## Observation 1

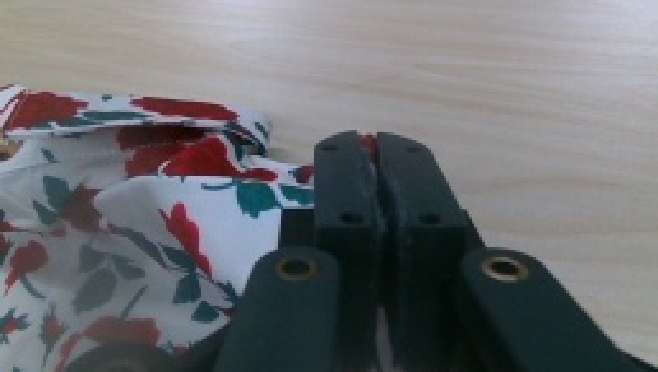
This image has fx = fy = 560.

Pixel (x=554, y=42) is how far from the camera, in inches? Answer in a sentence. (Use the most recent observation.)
Relative to the camera, pixel (x=554, y=42) sits at a depth of 10.1 in.
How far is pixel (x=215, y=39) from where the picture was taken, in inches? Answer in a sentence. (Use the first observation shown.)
The camera sees pixel (x=215, y=39) at a depth of 11.6 in.
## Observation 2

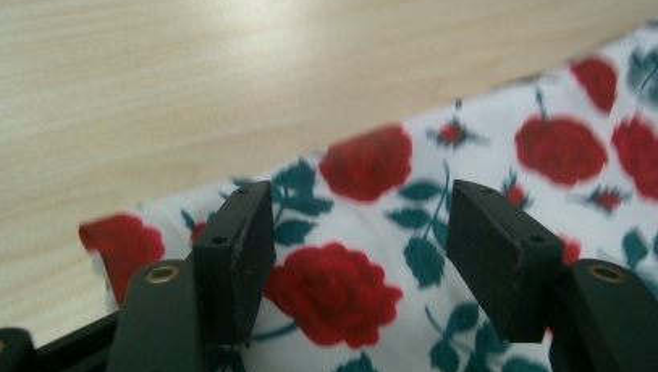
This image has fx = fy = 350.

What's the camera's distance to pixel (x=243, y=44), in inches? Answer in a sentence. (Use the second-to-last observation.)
The picture puts pixel (x=243, y=44) at a depth of 11.4 in.
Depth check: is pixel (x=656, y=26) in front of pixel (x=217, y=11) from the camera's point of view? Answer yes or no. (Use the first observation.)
yes
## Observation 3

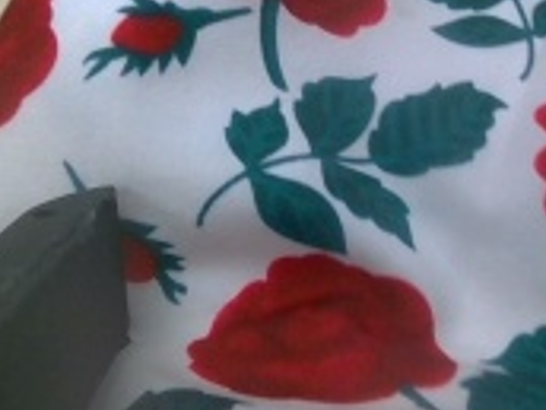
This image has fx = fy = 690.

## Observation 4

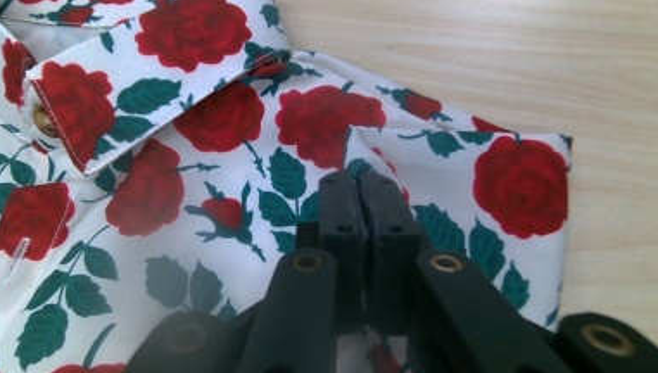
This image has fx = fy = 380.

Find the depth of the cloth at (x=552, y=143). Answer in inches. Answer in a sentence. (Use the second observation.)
The cloth at (x=552, y=143) sits 5.9 in from the camera.
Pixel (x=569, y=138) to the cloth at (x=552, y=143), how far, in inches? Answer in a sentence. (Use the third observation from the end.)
The distance separating pixel (x=569, y=138) and the cloth at (x=552, y=143) is roughly 0.4 in.
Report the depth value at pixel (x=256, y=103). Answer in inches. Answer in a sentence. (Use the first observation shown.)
Pixel (x=256, y=103) lies at roughly 10.4 in from the camera.
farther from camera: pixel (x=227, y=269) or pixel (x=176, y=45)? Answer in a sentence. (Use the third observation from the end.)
Comparing how far pixel (x=227, y=269) and pixel (x=176, y=45) are from the camera, the farther is pixel (x=176, y=45).
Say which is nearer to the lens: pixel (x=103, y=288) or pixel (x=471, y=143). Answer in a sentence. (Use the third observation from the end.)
Looking at pixel (x=103, y=288) and pixel (x=471, y=143), the camera sits closer to pixel (x=103, y=288).
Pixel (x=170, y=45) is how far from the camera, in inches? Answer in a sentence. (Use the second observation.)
In camera coordinates, pixel (x=170, y=45) has a depth of 6.7 in.
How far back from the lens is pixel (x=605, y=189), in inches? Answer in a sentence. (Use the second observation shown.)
As far as I can tell, pixel (x=605, y=189) is 5.6 in from the camera.
